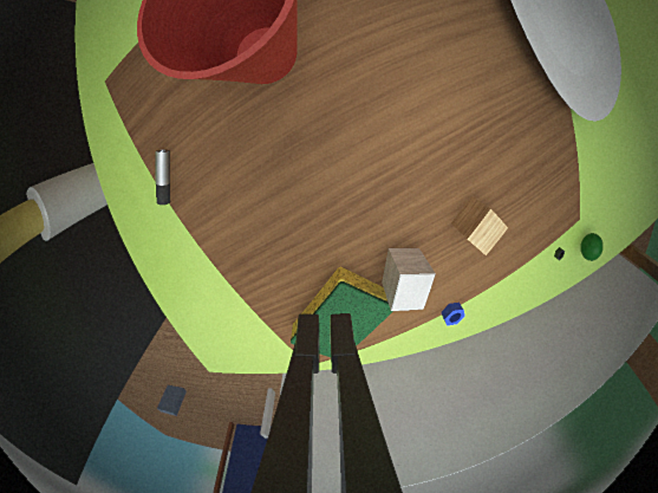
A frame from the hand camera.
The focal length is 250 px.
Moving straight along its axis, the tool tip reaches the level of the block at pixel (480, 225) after 7.9 centimetres.
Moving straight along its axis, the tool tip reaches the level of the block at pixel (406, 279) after 6.7 centimetres.
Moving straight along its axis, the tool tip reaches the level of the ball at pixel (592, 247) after 8.1 centimetres.
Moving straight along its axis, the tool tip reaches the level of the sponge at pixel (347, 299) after 8.2 centimetres.
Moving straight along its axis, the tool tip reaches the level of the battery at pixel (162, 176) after 10.2 centimetres.
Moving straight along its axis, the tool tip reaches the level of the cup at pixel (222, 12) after 6.8 centimetres.
